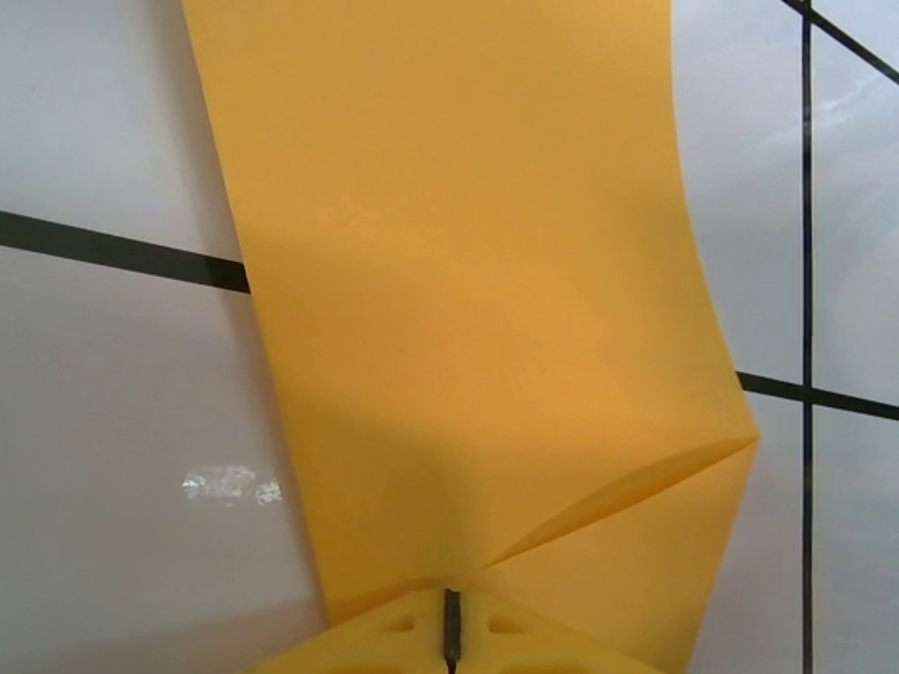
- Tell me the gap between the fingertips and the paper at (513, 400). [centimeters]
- The fingertips are 3.6 cm from the paper at (513, 400).
